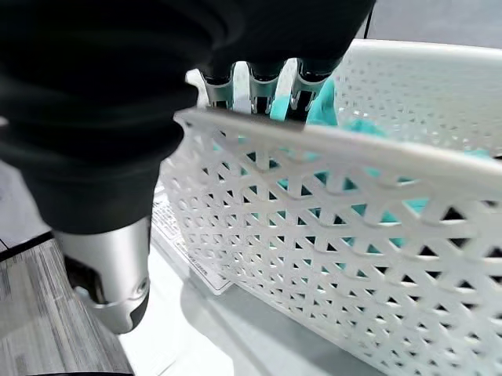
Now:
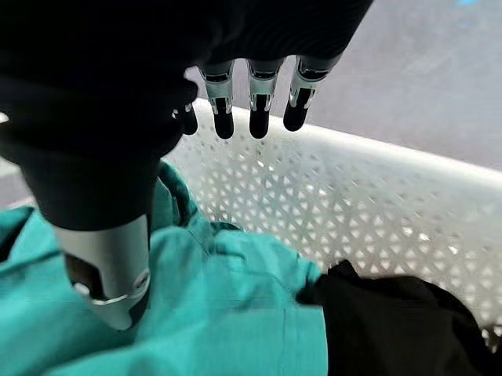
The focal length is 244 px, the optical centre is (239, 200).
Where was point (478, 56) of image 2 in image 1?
out of view
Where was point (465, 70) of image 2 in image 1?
out of view
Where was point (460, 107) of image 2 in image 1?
out of view
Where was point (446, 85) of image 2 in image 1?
out of view
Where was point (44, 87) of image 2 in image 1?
on the gripper
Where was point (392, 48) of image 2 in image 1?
out of view
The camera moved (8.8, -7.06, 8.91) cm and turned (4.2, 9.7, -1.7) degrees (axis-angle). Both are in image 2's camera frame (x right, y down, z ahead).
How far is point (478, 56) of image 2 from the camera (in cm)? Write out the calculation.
Match in image 1: out of view, so can't triangulate
Depth by eye ≈ 27.1 cm
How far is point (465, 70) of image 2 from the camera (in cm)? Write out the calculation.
Match in image 1: out of view, so can't triangulate
Depth by eye ≈ 28.3 cm
